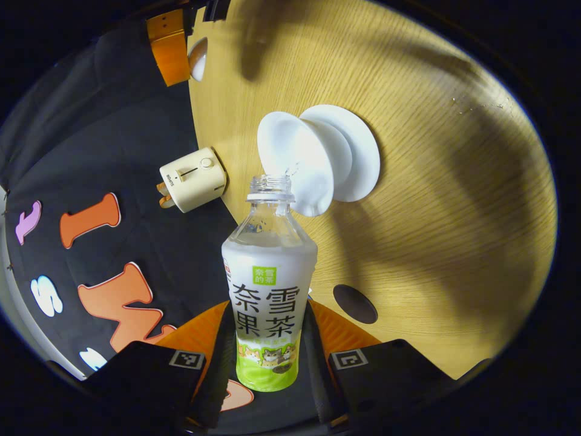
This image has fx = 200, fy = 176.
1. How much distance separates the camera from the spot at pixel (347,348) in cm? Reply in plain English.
Roughly 8.0 cm.
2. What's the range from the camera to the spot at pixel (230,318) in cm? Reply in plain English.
Close to 11.4 cm.
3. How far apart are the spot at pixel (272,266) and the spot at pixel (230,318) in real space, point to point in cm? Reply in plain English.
Estimated: 6.1 cm.
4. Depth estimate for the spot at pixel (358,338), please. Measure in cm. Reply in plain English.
About 8.8 cm from the camera.
